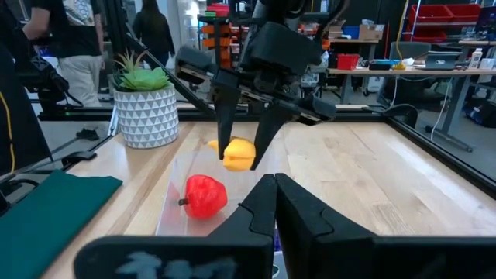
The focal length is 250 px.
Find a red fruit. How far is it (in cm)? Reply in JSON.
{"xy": [204, 201], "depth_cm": 32.6}
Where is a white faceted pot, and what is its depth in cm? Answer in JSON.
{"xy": [147, 108], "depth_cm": 53.0}
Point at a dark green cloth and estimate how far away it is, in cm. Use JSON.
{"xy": [45, 220], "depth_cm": 32.9}
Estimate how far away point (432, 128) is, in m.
2.98
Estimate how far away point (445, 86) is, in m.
3.02
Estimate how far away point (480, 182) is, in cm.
41.7
